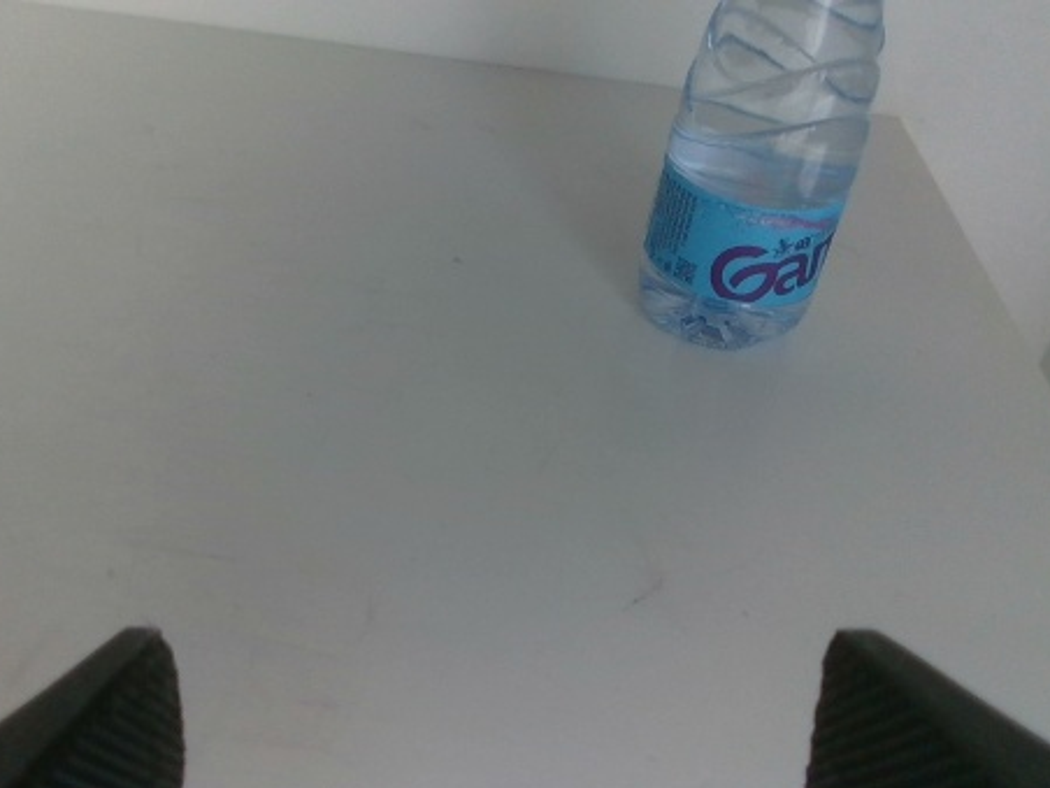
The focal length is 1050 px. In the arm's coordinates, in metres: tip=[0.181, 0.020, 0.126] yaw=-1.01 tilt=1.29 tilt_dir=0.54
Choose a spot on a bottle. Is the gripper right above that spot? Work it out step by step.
Bottle: pixel (781, 80)
Going straight down, the gripper lands: below the picture
Offset right in the picture ≈ 0.102 m
Offset up in the picture ≈ 0.266 m
Picture right, in the arm's axes = (cos(yaw), sin(yaw)) = (cos(-1.01), sin(-1.01)) = (0.532, -0.847)
Picture up, in the arm's axes = (-sin(yaw), cos(yaw)) = (0.847, 0.532)
Move = offset right × picture right + offset up × picture up = 0.102 × (0.532, -0.847) + 0.266 × (0.847, 0.532) = (0.280, 0.055) m
Target = tip + move = (0.181, 0.020) + (0.280, 0.055) = (0.461, 0.075) m
Length of the move = √(0.280² + 0.055²) = 0.285 m
Lined up (within 0.02 m)? 0.285 ≥ 0.02, so no
